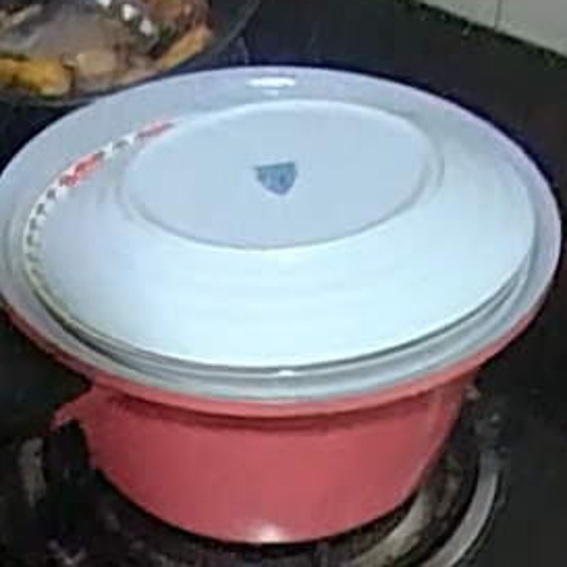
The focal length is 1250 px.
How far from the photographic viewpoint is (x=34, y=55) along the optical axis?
0.616 meters

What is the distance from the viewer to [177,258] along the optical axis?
0.413 m

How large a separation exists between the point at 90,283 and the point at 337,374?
0.330ft

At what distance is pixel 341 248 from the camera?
0.401 meters

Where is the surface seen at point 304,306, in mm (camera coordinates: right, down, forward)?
(6, 7, 389)

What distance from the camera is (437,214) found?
0.412 meters

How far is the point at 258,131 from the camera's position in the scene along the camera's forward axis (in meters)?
0.479

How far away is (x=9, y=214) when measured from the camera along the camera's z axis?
0.463 m

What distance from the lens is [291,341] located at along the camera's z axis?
38.1 cm

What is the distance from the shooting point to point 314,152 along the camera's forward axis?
465 millimetres

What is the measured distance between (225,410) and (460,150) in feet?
0.503

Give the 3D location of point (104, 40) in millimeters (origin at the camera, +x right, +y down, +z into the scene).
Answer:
(-89, -119, 624)

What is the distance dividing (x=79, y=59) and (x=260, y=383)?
0.275m

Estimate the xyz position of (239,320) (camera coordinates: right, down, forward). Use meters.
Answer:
(-0.014, 0.012, 0.391)

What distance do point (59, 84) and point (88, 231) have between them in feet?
0.588

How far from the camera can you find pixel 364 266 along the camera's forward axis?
39.8 cm

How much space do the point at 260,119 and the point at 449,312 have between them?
0.439ft

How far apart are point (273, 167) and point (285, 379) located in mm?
98
